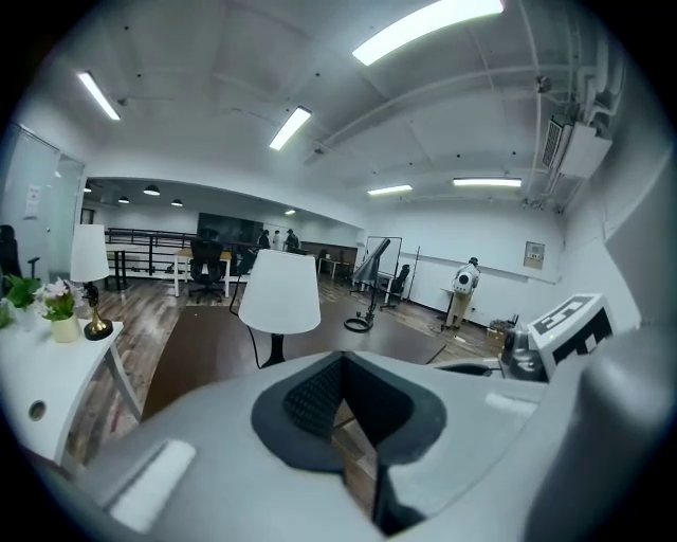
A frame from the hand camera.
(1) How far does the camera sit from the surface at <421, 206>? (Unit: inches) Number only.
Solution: 153.4
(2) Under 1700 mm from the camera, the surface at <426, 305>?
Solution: No
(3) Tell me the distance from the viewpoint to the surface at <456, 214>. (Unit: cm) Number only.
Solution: 327.3
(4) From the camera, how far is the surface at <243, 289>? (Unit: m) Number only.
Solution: 2.990
